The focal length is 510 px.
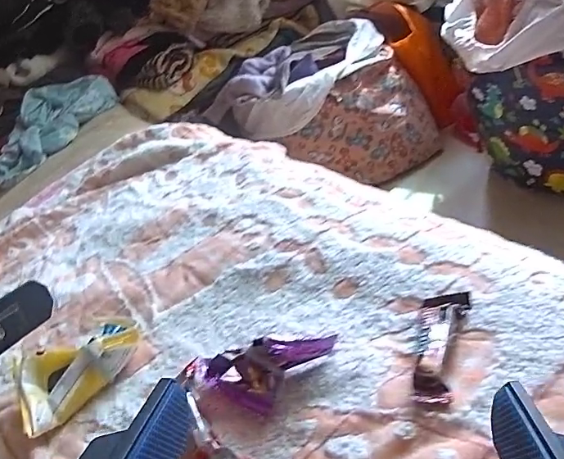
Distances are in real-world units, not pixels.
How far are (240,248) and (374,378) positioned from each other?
0.18m

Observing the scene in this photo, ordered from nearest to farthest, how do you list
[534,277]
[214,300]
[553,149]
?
[534,277], [214,300], [553,149]

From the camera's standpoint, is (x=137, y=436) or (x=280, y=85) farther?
(x=280, y=85)

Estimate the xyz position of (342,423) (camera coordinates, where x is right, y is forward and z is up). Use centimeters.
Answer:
(3.0, 24.7, -10.1)

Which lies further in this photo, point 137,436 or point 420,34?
point 420,34

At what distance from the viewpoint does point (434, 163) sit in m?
1.45

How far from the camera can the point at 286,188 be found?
46.7 cm

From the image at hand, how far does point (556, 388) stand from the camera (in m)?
0.22

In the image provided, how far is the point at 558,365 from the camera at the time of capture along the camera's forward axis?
0.23 meters

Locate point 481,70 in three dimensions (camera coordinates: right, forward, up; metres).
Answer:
(0.412, 0.966, 0.343)

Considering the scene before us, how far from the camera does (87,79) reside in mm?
1451

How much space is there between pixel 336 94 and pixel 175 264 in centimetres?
99.8

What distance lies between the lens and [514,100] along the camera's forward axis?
1008mm

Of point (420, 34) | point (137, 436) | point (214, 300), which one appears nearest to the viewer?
point (137, 436)

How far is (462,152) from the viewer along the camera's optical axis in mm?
1456

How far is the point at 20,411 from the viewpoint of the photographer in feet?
1.07

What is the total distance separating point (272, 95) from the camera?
1309 millimetres

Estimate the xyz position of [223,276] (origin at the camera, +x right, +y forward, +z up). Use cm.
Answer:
(-4.6, 38.7, -3.6)

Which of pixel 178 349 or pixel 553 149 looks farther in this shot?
pixel 553 149

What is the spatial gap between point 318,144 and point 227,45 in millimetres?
595

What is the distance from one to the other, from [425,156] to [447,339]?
1292 mm

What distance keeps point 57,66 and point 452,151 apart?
132.8 centimetres

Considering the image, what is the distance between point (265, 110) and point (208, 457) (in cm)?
117.3
